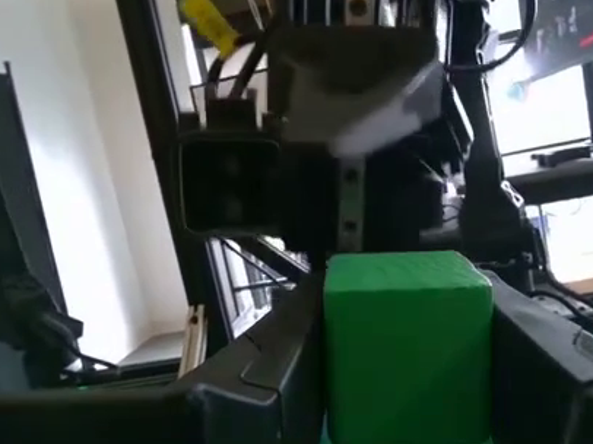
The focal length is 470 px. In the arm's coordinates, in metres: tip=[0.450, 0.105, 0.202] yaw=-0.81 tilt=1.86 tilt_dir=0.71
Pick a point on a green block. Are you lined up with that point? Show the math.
Green block: pixel (406, 341)
Where the gripper would land if lowered straight down: (404, 290)
Error right in the picture ≈ -0.002 m
Error up in the picture ≈ -0.023 m
Picture right, in the arm's axes = (cos(yaw), sin(yaw)) = (cos(-0.81), sin(-0.81)) = (0.689, -0.724)
Picture up, in the arm's axes = (-sin(yaw), cos(yaw)) = (0.724, 0.689)
Move = error right × picture right + error up × picture up = -0.002 × (0.689, -0.724) + (-0.023) × (0.724, 0.689) = (-0.018, -0.014) m
New position = tip + move = (0.450, 0.105) + (-0.018, -0.014) = (0.432, 0.091) m
Length of the move = √((-0.018)² + (-0.014)²) = 0.023 m
Lined up (within 0.02 m)? 0.023 ≥ 0.02, so no
